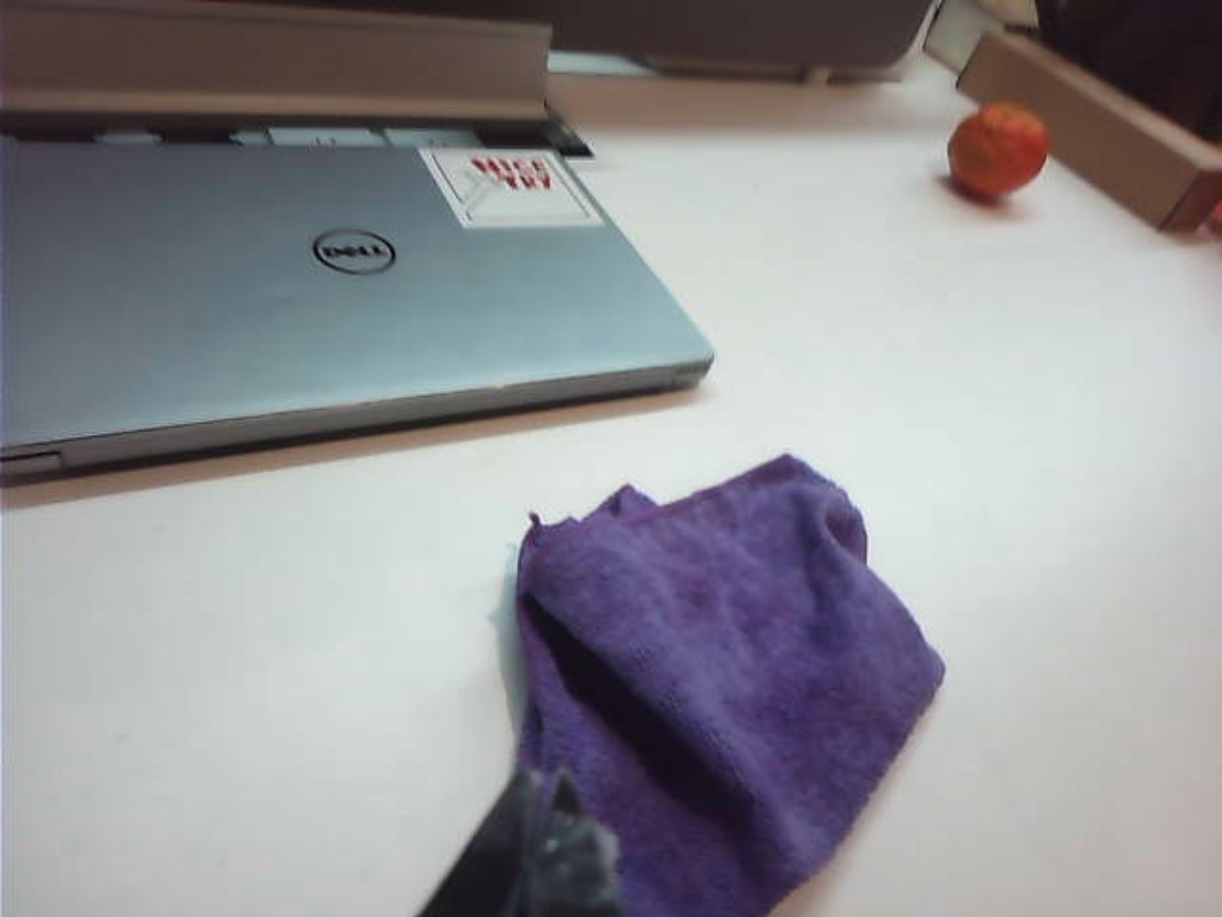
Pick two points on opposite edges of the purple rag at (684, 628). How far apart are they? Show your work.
Real size ~ 16.3 cm
Opposite edges: (612, 497), (817, 868)
Size in pixels = sqrt((817 - 612)**2 + (868 - 497)**2) = 424 px
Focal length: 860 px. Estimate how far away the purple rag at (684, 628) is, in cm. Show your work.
Distance from the camera = focal length * real size / size in pixels = 860 * 16.3 / 424 = 33.1 cm
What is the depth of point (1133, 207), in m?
0.82
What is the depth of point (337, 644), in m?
0.31
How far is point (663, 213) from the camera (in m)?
0.60
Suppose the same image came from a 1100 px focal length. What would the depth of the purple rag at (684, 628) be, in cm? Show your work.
Distance from the camera = focal length * real size / size in pixels = 1100 * 16.3 / 424 = 42.3 cm
